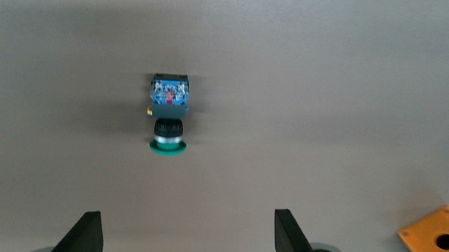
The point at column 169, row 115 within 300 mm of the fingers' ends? Yes
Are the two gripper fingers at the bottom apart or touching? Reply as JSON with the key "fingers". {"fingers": "apart"}
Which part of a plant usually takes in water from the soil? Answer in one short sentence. The roots take in water from the soil.
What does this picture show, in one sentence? A small blue, black and green object sits on a plain grey surface, with part of an orange item that has a dark round hole at the right edge.
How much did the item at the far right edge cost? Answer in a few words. Can't tell from the photo.
